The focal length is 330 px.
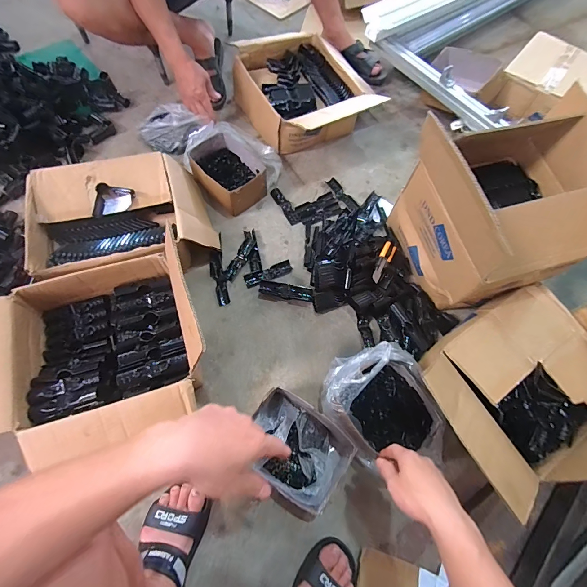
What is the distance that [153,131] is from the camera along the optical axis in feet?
3.32

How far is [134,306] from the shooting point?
743mm

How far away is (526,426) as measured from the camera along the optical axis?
65.1 centimetres

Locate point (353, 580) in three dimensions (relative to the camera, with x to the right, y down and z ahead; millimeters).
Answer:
(112, 535, 622)

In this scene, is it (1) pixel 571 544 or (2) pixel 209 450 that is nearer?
(2) pixel 209 450

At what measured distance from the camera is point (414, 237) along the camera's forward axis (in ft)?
2.71

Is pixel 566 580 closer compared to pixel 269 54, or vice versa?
pixel 566 580

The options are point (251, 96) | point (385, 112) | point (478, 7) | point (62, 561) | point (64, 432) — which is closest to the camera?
point (62, 561)

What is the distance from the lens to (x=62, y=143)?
979 mm

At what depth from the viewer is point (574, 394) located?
681 millimetres

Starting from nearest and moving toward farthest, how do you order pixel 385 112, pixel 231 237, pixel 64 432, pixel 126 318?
pixel 64 432, pixel 126 318, pixel 231 237, pixel 385 112

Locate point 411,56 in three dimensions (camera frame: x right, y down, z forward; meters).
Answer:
(0.377, -0.753, 1.063)

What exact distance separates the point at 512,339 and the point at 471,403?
0.681ft

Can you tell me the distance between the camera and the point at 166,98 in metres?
1.17

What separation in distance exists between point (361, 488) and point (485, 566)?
37.8cm

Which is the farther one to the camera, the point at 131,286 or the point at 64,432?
the point at 131,286

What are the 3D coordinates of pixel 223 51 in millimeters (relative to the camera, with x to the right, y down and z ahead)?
(-244, -847, 1167)

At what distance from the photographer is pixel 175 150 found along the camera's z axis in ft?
3.37

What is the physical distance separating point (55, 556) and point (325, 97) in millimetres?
1163

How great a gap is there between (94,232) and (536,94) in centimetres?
137.0

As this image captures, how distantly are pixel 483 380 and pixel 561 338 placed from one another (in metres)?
0.23

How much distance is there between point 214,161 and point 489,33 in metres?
1.34

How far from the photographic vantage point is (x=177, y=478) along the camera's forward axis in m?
0.29
